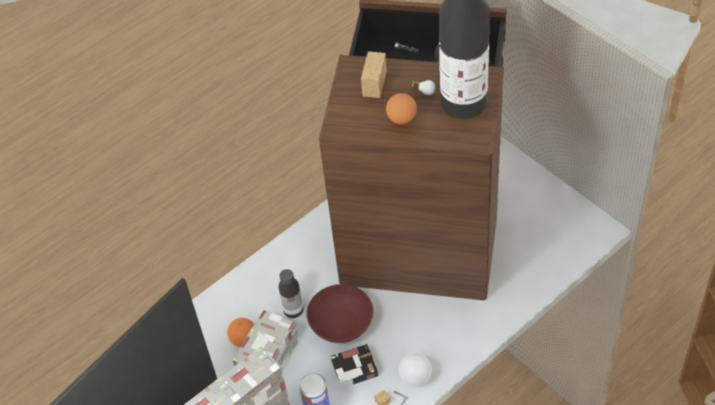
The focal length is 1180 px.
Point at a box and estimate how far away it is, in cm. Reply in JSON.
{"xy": [373, 74], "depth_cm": 221.0}
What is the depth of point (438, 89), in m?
2.245
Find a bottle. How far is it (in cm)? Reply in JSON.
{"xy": [290, 294], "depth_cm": 245.1}
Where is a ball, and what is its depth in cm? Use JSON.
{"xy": [401, 108], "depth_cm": 215.3}
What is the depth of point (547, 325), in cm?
318.9
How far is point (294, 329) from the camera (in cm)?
244.1
